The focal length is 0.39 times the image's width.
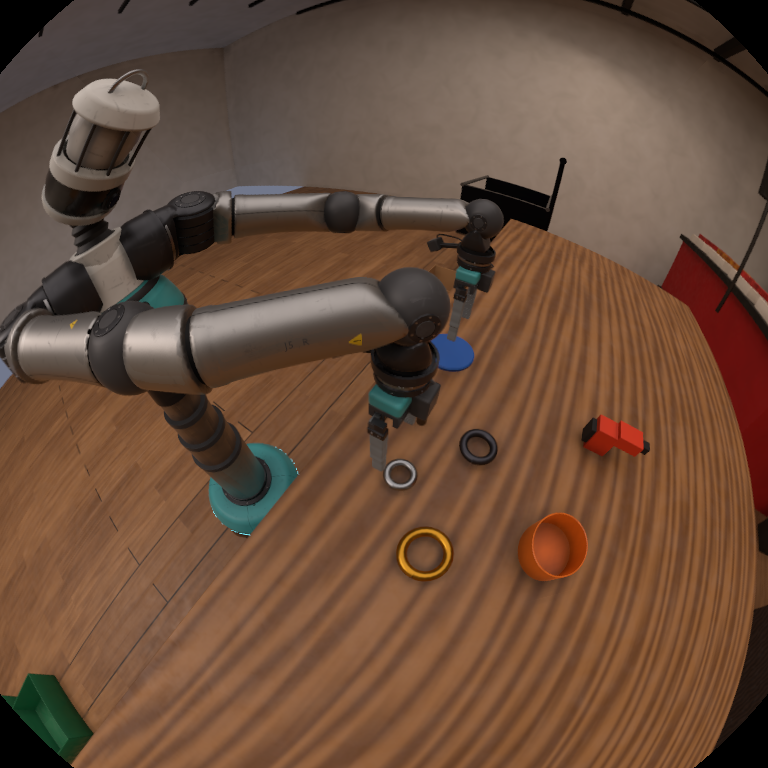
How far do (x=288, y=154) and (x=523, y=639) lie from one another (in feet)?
24.311

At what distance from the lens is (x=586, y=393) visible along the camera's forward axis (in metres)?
0.625

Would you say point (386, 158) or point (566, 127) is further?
point (386, 158)

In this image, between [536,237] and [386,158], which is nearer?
[536,237]

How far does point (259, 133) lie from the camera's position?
469.5 centimetres

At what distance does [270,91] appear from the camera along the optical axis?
3778 mm

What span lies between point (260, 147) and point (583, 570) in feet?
26.654

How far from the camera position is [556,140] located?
2.646 meters

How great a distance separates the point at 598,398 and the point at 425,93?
510.1cm

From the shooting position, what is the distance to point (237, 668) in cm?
25.8

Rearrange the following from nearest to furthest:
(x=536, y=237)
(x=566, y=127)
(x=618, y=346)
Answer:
(x=618, y=346) → (x=536, y=237) → (x=566, y=127)

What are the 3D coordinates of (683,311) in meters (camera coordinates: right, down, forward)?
(1.708, -0.413, 1.042)

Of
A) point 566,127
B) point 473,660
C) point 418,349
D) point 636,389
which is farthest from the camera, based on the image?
point 566,127

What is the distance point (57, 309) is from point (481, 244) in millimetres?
649

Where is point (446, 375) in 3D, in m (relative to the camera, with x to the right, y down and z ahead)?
(0.138, -0.019, 0.647)

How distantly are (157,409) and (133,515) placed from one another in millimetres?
725

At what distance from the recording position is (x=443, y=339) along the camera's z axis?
71.2 cm

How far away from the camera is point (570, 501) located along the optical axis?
0.452 meters

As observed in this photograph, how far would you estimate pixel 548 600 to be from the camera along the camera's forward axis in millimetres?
339

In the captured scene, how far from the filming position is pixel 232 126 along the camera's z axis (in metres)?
4.756

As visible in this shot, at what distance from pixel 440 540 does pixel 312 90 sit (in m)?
6.758

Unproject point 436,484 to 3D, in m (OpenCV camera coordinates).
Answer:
(0.090, 0.172, 0.484)

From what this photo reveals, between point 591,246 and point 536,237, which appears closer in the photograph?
point 536,237
